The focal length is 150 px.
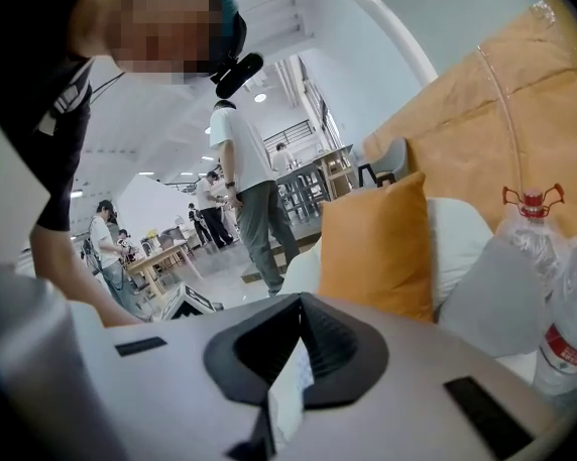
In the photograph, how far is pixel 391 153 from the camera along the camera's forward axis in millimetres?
995

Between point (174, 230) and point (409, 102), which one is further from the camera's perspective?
point (174, 230)

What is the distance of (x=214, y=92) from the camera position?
5.424 ft

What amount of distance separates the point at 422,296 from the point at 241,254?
2.410 metres

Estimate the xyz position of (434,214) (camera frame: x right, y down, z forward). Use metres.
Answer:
(0.431, -0.041, 0.337)

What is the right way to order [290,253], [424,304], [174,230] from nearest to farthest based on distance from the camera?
[424,304] → [290,253] → [174,230]

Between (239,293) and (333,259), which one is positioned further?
(239,293)

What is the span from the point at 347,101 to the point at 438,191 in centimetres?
166.9

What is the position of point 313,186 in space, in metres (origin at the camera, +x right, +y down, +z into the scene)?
(0.394, -0.712, 2.340)

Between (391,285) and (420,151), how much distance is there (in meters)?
1.005

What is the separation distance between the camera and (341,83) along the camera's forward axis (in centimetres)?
137.1

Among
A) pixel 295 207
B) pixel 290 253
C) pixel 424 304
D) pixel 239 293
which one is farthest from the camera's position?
pixel 295 207

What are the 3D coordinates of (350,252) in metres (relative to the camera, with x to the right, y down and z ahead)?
(0.170, 0.063, 0.398)

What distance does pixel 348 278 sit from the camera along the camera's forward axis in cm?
38.5

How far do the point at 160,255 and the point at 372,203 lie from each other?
7.294 feet

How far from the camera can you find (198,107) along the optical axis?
178.9 cm

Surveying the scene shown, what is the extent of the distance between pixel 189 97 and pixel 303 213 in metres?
2.639

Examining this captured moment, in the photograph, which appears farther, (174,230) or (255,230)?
(174,230)

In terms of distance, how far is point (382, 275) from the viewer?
1.051ft

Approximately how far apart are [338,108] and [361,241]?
2639 mm

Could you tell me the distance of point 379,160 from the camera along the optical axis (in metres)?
1.144

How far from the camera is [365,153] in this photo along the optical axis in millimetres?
1616

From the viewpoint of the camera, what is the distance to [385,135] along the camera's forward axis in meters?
1.039
